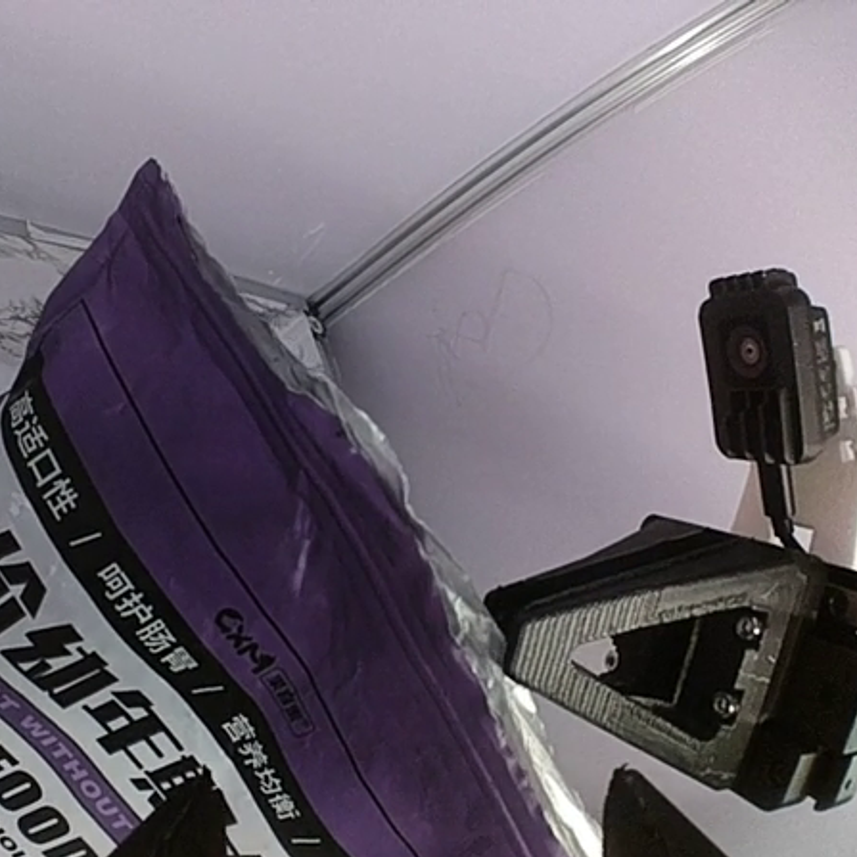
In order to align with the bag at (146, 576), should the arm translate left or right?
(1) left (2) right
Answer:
1
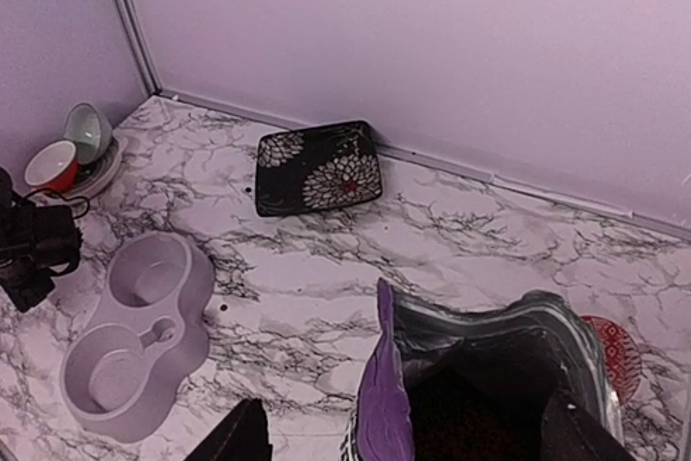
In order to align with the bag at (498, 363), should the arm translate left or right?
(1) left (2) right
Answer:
2
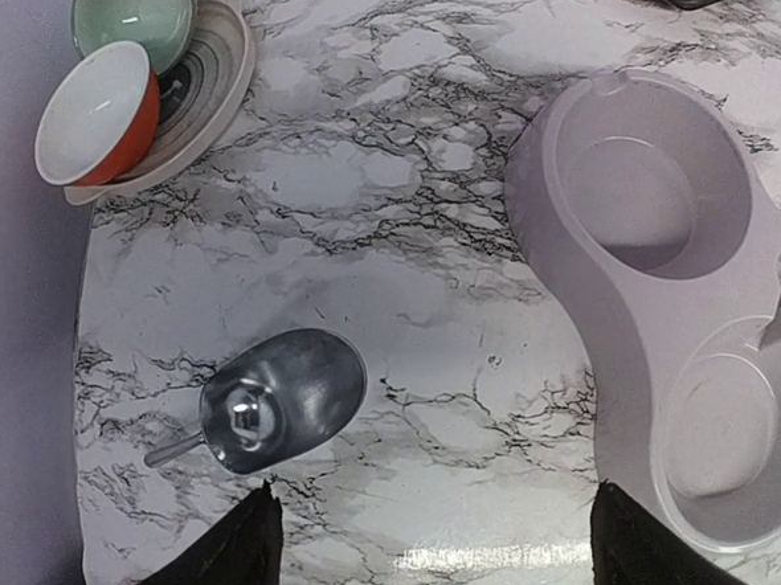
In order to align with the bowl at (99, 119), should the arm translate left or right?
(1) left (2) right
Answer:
1
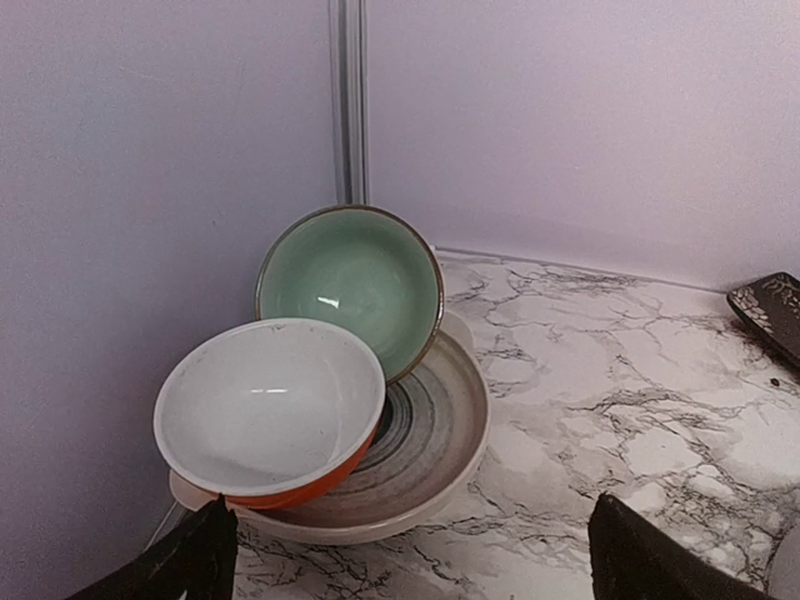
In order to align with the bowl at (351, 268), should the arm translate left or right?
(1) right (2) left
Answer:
2
